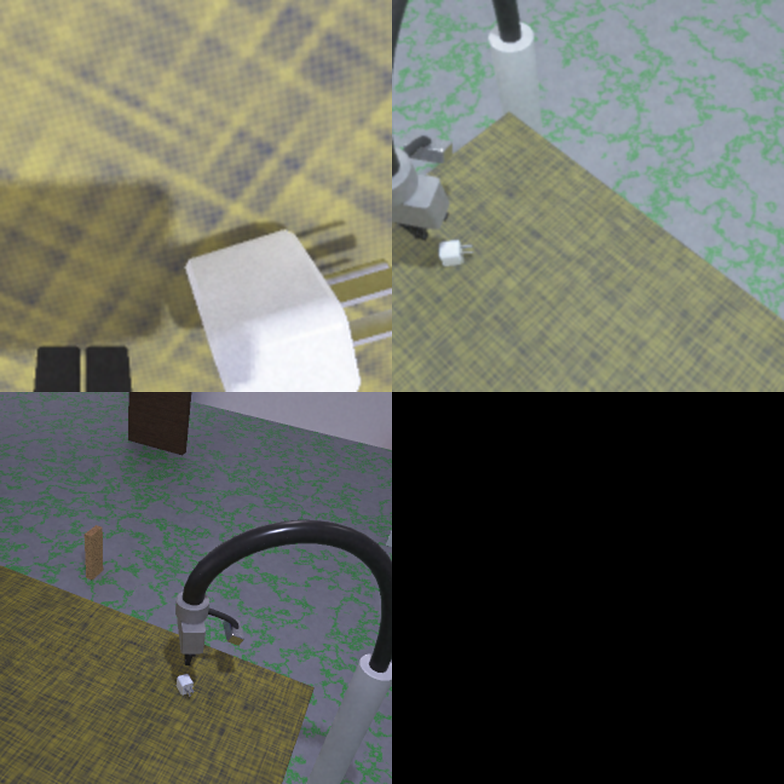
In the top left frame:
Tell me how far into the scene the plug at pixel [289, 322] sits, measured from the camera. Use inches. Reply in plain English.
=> Measured from the camera, the plug at pixel [289, 322] is 5.0 in away.
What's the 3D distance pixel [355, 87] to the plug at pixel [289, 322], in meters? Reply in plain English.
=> Pixel [355, 87] and the plug at pixel [289, 322] sit about 0.057 m from each other.
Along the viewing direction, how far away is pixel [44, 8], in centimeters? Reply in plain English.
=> In camera coordinates, pixel [44, 8] has a depth of 11.7 cm.
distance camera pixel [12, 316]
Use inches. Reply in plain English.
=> The estimated depth of pixel [12, 316] from the camera is 6.1 in.
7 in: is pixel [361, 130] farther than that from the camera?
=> Nope
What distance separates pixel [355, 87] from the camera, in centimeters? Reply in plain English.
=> Measured from the camera, pixel [355, 87] is 14.1 cm away.
